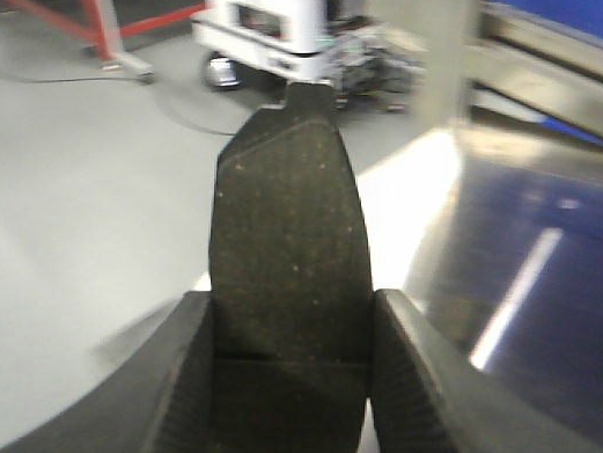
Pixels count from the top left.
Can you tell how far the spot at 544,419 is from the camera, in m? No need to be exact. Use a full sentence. From the lens, the spot at 544,419 is about 0.08m away.
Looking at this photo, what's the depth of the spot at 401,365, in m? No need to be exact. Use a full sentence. Measured from the camera, the spot at 401,365 is 0.10m away.
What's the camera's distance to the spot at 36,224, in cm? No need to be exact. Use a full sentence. The range from the camera to the spot at 36,224 is 187cm.
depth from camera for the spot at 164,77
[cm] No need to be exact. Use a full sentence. The estimated depth of the spot at 164,77 from the camera is 273cm.
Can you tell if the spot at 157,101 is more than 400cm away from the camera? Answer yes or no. no
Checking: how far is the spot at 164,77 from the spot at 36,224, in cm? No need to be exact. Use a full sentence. The spot at 164,77 and the spot at 36,224 are 114cm apart.
